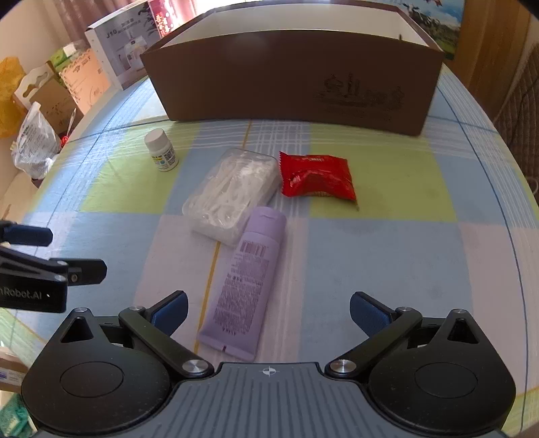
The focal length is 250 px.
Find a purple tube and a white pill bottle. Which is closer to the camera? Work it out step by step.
Purple tube: at (232, 323), depth ≈ 16.5 cm
White pill bottle: at (158, 143), depth ≈ 23.8 cm
Compare the depths: 16.5 < 23.8
Answer: purple tube
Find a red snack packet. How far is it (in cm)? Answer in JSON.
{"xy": [319, 175], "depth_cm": 20.2}
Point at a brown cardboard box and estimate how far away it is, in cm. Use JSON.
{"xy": [339, 61], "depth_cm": 19.7}
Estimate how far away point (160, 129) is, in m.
0.24
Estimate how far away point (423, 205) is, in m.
0.20
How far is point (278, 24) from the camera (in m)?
0.35
